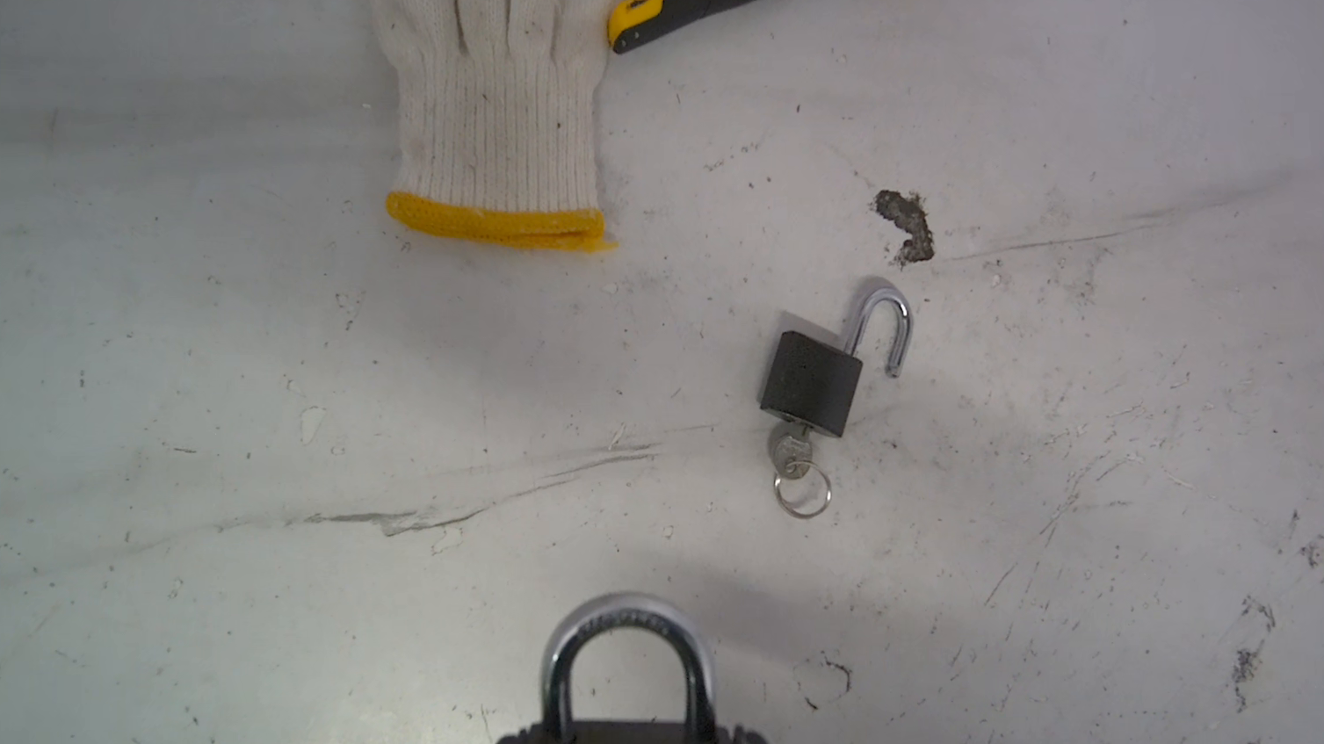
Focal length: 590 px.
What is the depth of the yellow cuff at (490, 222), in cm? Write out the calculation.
Real size ≈ 6.8 cm
Edges: (388, 213), (603, 232)
Size in pixels = √((603 − 388)² + (232 − 213)²) = 216 px
Distance = focal length × real size / size in pixels = 590 × 6.8 / 216 = 18.6 cm
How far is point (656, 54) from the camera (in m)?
0.211
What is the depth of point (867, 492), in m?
0.231
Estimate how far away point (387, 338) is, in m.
0.194
